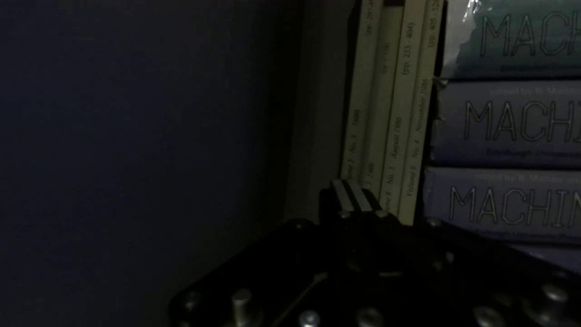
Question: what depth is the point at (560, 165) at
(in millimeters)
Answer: roughly 154 mm

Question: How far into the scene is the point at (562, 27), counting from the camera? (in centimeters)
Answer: roughly 14.6 cm

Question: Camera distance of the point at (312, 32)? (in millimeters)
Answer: roughly 328 mm

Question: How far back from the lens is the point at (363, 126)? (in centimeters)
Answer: roughly 17.3 cm

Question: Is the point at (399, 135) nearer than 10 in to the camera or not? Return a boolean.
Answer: true

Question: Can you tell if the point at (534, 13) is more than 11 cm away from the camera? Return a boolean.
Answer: true

